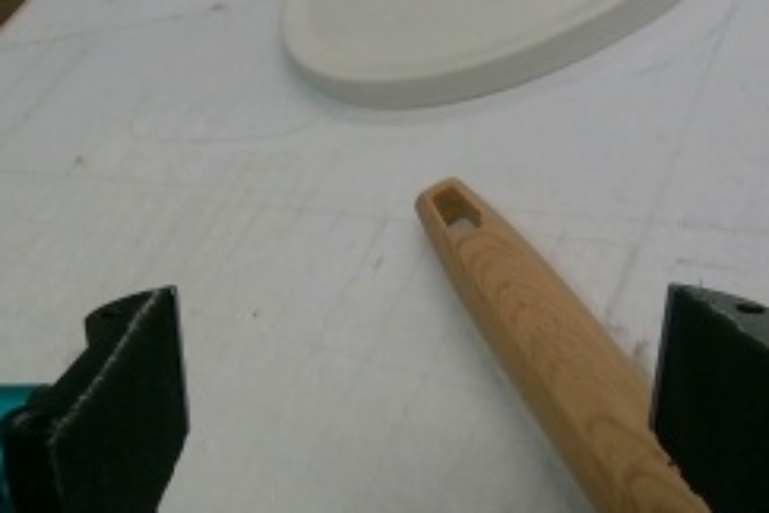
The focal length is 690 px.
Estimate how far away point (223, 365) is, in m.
0.22
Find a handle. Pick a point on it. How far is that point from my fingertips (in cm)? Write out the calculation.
Where the fingertips would meet: at (401, 343), depth: about 11.2 cm
Handle: at (577, 381), depth: about 14.2 cm
Forward = object depth - fingertip depth = 14.2 - 11.2 = 3.0 cm
Right of the fingertips: about 3.9 cm
Down from the fingertips: about 1.0 cm
Total distance = sqrt(forward^2 + right^2 + down^2) = sqrt(3.0^2 + 3.9^2 + 1.0^2) = 5.0 cm
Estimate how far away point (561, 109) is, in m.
0.21
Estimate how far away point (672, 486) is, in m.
0.12
